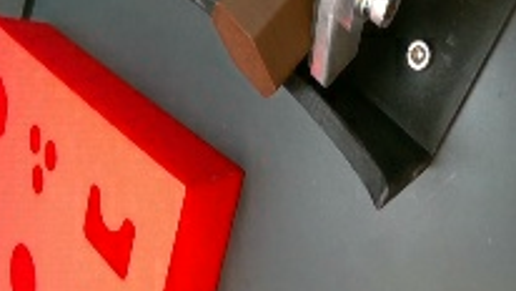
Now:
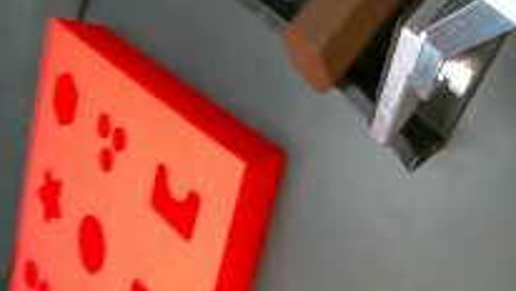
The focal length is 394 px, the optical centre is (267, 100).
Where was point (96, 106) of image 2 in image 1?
[27, 116]
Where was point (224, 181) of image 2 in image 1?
[161, 208]
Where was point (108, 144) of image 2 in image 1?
[40, 160]
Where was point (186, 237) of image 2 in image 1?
[121, 274]
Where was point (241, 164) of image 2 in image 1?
[181, 187]
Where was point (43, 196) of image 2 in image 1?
out of view
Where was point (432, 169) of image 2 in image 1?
[417, 193]
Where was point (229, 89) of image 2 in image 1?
[181, 94]
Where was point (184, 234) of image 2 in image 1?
[118, 271]
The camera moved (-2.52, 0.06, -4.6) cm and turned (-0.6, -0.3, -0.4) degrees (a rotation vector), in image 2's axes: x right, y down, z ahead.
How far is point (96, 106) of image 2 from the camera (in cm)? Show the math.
Match in image 1: (27, 116)
Lens distortion: small
Without the rotation = (27, 116) rotated by (0.6, 0.3, 0.4) degrees = (30, 110)
Parallax in x = 30 - 96 = -66 px
Pixels from centre = 30 - 267 = -237 px
Depth = (focal length * move right - pixels from centre * move ahead) / parallax = (394 * (-2.52) - (-237) * (-4.6)) / (-66) = (-992.88 - 1090.2) / (-66) = -2083.08 / (-66) = 31.6 cm
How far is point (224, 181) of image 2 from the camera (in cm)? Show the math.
Match in image 1: (161, 208)
Lens distortion: small, but non-square pixels can throw off triangulation
Depth ~ 24.4 cm
